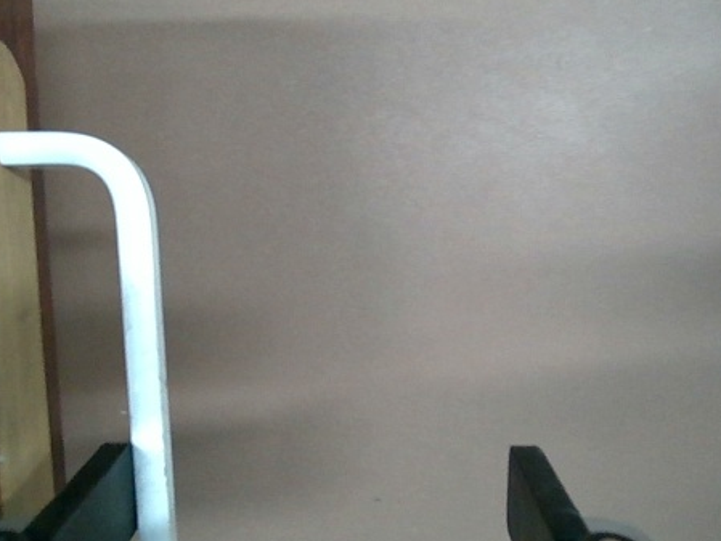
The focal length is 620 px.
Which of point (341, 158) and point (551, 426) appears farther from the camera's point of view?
point (551, 426)

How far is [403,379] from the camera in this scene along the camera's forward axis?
0.996 ft

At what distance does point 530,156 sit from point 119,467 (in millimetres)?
234

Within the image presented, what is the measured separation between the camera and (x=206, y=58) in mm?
283

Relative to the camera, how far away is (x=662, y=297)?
315mm

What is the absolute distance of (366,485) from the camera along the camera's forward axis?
0.305m

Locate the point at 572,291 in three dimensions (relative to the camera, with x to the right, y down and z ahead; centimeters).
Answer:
(10.6, 1.0, 31.0)

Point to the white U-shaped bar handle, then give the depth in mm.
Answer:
[145, 339], 139 mm

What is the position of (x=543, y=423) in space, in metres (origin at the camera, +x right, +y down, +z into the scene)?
(0.092, 0.076, 0.313)

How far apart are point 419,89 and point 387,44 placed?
0.026m

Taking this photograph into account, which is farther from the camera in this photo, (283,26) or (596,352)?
(596,352)

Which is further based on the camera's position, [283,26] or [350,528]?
[350,528]

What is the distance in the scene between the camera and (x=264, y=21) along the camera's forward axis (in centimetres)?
28.4

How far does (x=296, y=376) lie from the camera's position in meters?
0.298

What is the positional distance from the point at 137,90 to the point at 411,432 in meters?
0.206

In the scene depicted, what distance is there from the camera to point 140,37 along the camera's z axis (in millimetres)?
279

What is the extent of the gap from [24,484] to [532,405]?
23.4 centimetres

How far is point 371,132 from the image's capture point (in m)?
0.293
